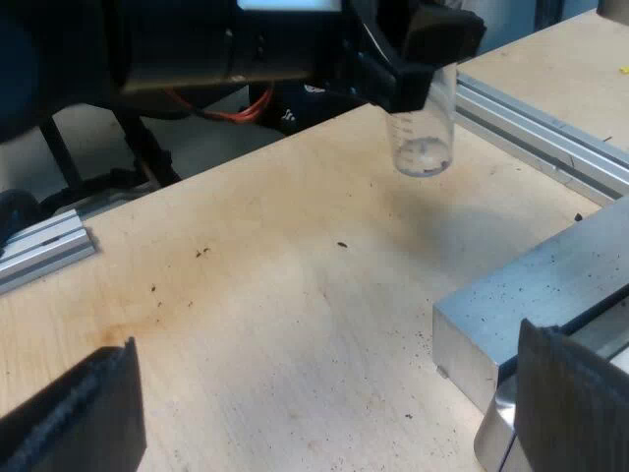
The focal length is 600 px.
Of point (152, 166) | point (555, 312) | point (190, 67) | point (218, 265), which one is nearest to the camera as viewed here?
point (190, 67)

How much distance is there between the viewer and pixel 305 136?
562 mm

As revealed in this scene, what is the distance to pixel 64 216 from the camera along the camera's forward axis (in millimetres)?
487

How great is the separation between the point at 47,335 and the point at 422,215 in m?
0.281

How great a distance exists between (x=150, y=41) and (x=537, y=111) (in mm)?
353

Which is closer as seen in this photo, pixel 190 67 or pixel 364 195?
pixel 190 67

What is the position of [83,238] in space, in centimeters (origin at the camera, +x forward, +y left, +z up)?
(46.6, 18.5, 0.6)

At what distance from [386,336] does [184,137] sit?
5.936 feet

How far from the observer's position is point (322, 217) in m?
0.472

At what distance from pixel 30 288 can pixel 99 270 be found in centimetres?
5.1

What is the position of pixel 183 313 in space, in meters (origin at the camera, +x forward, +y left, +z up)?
(0.415, 0.097, -0.046)

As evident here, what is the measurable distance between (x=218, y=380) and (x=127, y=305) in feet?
0.338

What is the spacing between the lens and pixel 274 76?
282 millimetres

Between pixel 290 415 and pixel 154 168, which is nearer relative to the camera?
pixel 290 415

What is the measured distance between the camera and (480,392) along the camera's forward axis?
0.321 meters

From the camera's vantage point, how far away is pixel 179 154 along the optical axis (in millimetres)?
1980

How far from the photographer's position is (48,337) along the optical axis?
1.359ft

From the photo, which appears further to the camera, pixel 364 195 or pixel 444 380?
pixel 364 195

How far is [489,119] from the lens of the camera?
50.4 cm

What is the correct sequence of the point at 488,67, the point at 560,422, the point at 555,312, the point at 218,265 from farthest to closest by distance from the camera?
the point at 488,67
the point at 218,265
the point at 555,312
the point at 560,422

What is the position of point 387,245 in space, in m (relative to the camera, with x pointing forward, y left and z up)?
(0.439, -0.047, 0.001)

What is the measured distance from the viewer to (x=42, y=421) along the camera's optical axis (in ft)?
0.240

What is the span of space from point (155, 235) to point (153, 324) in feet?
0.316
